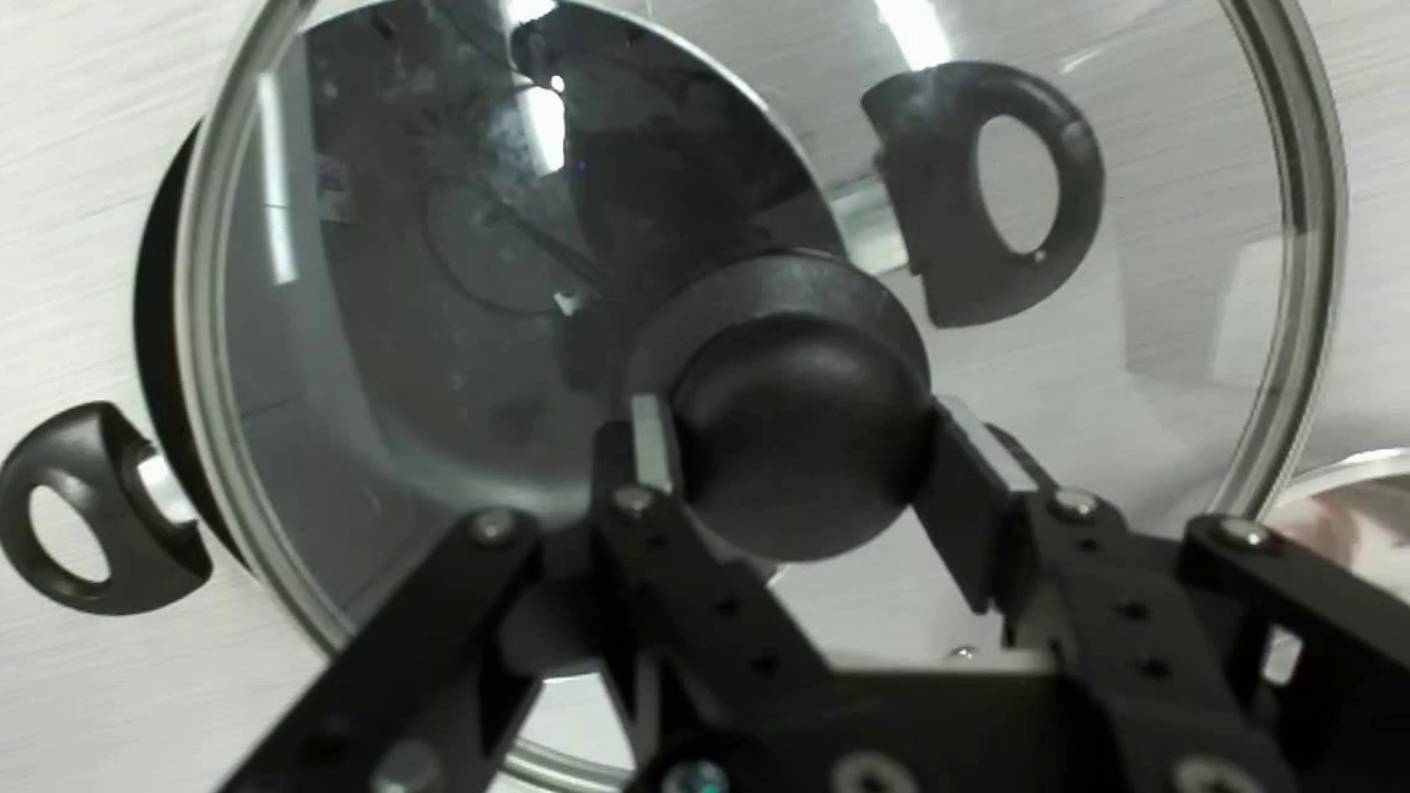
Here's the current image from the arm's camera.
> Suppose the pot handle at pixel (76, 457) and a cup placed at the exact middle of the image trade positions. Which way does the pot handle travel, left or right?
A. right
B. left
A.
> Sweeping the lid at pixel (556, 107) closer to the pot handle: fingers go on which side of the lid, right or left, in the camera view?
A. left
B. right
B.
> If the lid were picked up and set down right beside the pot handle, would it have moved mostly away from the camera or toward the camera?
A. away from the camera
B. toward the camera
A.
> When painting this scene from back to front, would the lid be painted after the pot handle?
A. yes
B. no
A.
